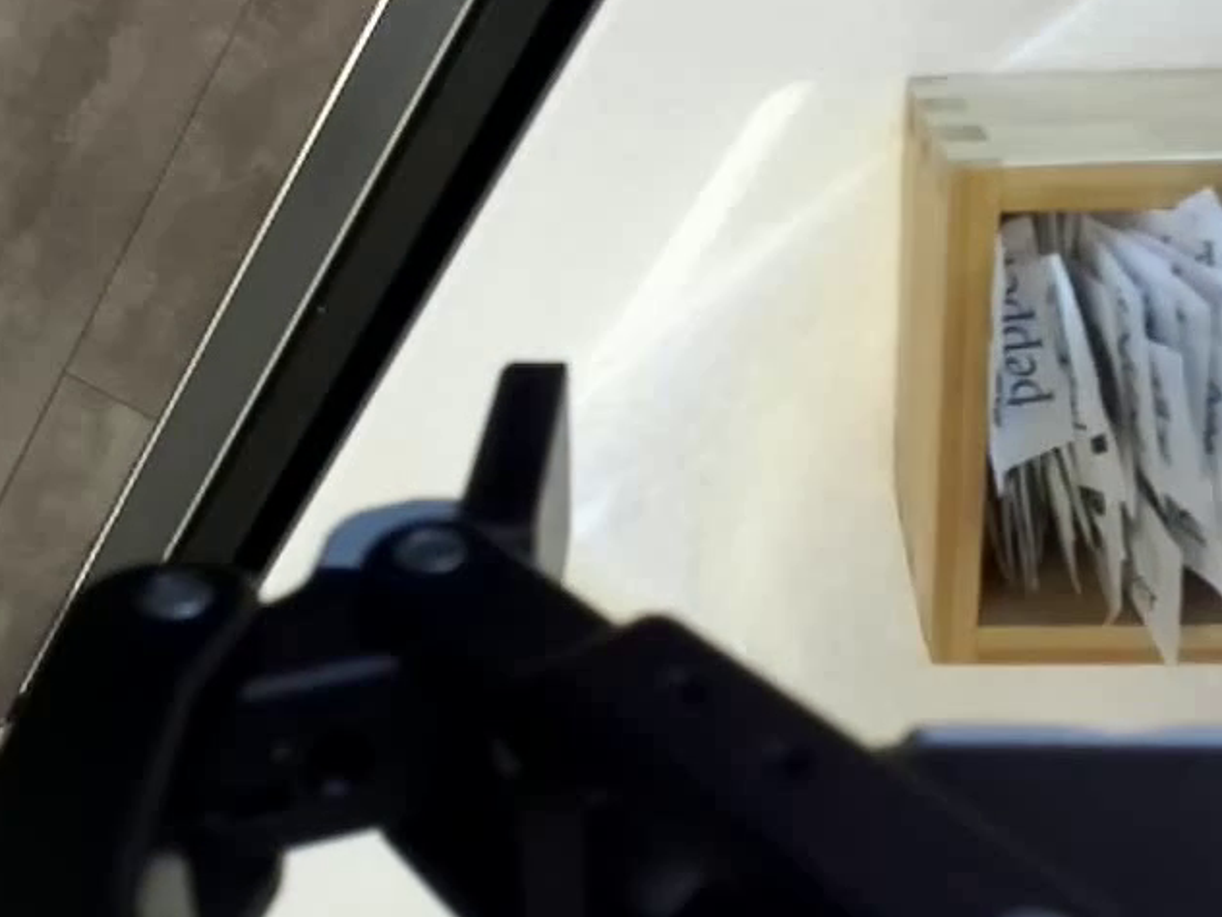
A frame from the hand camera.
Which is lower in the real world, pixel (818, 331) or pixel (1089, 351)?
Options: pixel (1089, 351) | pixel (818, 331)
pixel (818, 331)
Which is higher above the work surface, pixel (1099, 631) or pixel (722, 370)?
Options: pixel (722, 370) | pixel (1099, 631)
pixel (1099, 631)
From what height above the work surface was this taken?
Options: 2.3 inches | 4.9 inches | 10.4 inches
10.4 inches
